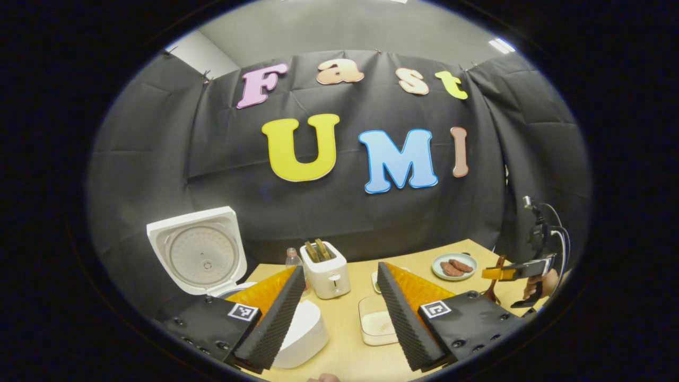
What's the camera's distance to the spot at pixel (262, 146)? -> around 71.3 cm
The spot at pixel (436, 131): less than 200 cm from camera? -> yes
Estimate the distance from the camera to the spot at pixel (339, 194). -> around 76.6 cm
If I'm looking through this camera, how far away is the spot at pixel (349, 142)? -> around 73.9 cm
